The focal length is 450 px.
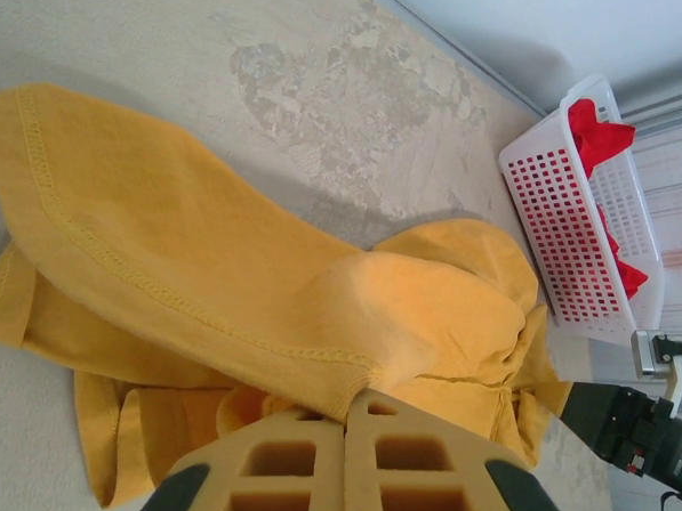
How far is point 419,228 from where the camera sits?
410 mm

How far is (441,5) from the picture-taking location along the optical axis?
589 mm

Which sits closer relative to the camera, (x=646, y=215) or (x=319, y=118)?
(x=319, y=118)

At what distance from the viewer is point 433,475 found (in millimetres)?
61

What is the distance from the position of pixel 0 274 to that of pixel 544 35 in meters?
0.732

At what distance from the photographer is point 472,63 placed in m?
0.626

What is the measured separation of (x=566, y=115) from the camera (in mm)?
486

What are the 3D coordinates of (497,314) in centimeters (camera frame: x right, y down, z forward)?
(13.3, 5.0, 37.8)

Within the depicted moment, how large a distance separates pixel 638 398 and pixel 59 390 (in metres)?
0.439

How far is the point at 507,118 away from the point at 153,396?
23.36 inches

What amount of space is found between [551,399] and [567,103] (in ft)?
1.071

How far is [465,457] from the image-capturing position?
0.213ft

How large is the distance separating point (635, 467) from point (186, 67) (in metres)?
0.456

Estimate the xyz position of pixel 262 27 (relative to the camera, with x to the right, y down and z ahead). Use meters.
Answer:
(-0.061, -0.176, 0.338)

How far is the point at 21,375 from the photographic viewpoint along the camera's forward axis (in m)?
0.203

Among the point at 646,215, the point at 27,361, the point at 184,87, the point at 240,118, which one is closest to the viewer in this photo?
the point at 27,361

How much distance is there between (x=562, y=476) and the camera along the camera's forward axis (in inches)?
22.72

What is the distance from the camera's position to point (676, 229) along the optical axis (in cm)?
71.1

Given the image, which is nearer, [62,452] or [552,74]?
[62,452]

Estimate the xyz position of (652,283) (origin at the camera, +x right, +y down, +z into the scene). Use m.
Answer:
(0.487, 0.044, 0.690)

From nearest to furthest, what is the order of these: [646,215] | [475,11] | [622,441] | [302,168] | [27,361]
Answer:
[27,361] < [302,168] < [622,441] < [475,11] < [646,215]

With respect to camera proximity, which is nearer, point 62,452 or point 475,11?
point 62,452

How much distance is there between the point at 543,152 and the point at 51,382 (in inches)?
20.46
